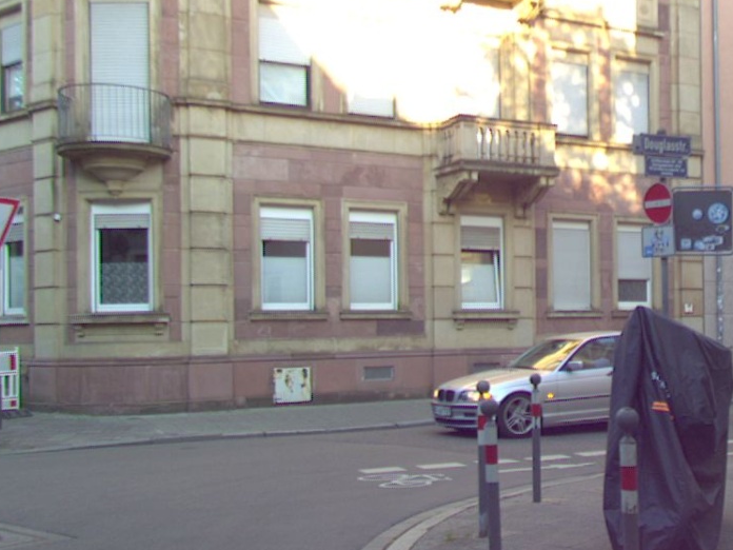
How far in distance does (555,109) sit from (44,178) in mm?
9892

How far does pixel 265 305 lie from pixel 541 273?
5.71 metres

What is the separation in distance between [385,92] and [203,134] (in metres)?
3.68

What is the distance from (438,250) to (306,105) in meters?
3.55

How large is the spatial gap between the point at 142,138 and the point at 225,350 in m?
3.74

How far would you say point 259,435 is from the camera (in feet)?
53.0

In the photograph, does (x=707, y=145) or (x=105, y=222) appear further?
(x=707, y=145)

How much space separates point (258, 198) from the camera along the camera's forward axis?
62.7 ft

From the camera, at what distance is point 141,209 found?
1858 centimetres

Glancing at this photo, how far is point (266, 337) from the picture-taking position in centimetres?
1901

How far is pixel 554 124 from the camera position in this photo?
71.7 feet

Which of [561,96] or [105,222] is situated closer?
[105,222]

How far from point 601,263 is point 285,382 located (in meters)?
7.34

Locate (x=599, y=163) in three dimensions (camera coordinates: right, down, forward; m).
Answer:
(4.99, -2.33, 22.07)

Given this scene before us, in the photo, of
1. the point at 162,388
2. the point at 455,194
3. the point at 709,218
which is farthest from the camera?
the point at 455,194

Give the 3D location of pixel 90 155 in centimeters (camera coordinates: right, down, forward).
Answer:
(-435, -185, 1794)

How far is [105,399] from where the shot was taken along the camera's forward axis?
1812 centimetres

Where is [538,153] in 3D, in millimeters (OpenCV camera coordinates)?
(3339, -2289, 20117)

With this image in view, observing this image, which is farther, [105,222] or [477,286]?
[477,286]

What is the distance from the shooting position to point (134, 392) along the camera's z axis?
1808cm

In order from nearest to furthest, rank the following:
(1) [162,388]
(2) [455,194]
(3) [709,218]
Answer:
1. (3) [709,218]
2. (1) [162,388]
3. (2) [455,194]

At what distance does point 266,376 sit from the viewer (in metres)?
18.8

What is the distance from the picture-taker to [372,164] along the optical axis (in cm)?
1997
